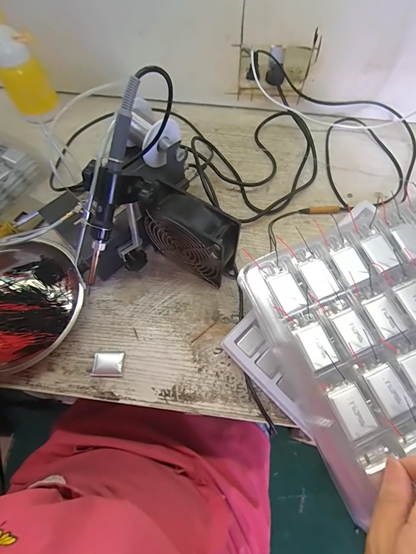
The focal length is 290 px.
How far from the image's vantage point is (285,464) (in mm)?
891

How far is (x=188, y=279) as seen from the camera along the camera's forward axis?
420 mm

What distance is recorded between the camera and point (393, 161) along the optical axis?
506 millimetres

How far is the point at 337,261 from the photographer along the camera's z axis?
30.2cm

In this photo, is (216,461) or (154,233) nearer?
(154,233)

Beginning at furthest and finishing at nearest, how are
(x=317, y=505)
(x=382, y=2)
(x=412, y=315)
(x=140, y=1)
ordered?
(x=317, y=505) > (x=382, y=2) > (x=140, y=1) > (x=412, y=315)

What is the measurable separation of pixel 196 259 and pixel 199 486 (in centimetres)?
31.3

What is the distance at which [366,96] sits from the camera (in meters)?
0.524

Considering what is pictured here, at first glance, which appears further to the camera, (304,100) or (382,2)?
(304,100)

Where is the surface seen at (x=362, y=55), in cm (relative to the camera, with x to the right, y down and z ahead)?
(25.5, -36.7, 47.2)

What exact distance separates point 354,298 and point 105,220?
0.856 feet

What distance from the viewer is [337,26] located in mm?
441

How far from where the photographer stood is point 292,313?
0.927 ft

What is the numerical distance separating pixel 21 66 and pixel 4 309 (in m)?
0.407

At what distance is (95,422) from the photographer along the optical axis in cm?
45.8

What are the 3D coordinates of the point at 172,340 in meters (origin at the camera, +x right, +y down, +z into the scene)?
(-0.048, 0.086, 0.384)

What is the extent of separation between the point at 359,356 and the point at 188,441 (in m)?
0.314

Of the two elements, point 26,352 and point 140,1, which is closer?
point 140,1

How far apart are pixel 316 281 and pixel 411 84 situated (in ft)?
1.491

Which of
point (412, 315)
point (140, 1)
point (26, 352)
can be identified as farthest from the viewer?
point (26, 352)

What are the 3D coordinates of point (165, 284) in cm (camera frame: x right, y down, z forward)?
(-6.2, 1.1, 41.8)

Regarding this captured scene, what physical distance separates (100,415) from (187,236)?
0.334m

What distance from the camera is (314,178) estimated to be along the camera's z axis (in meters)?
0.491
